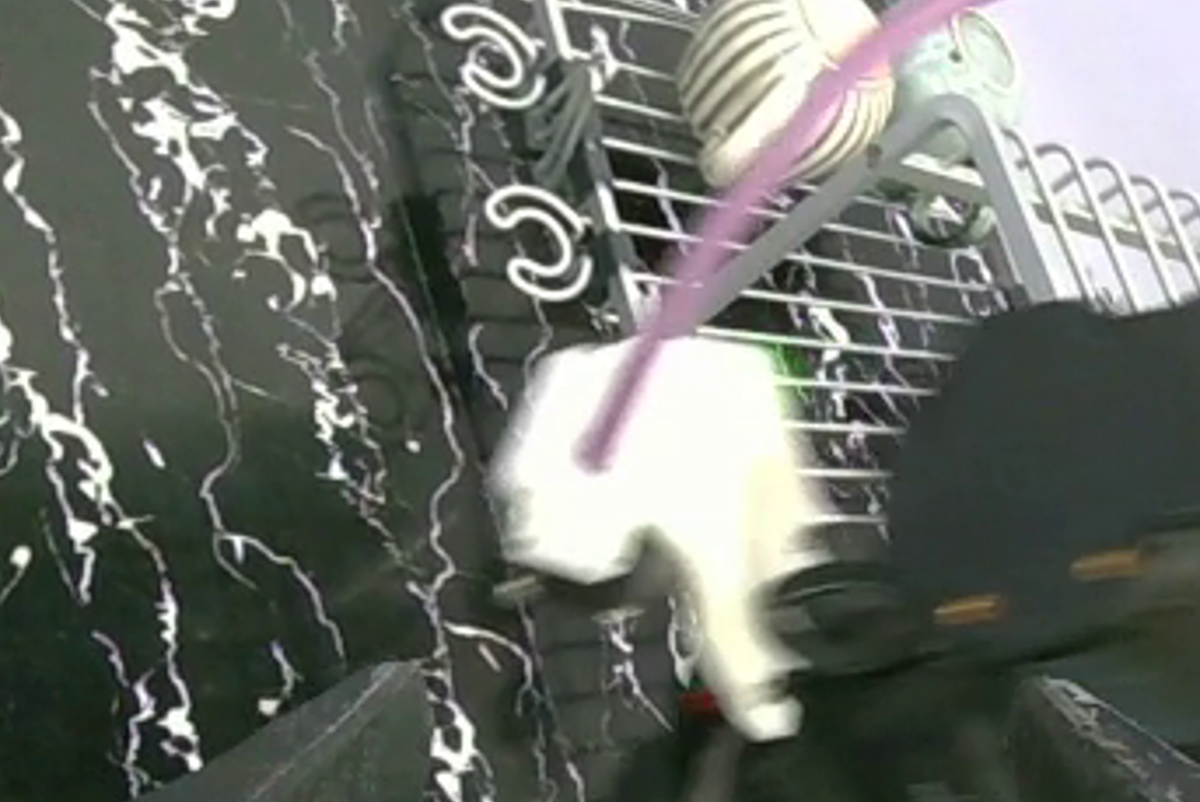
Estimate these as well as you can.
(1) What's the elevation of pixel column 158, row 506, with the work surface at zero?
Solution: 0.0 inches
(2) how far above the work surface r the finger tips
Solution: 12.7 inches
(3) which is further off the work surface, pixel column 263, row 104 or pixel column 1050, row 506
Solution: pixel column 1050, row 506
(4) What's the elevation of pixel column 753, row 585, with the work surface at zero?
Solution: 9.5 inches
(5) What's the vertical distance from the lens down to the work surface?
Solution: 17.0 inches
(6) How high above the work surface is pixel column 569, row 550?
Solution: 9.7 inches
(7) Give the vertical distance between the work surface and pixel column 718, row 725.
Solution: 8.9 inches
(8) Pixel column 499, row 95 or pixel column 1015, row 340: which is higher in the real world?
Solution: pixel column 1015, row 340
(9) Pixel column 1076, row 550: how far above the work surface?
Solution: 13.1 inches
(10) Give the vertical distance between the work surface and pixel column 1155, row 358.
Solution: 13.7 inches
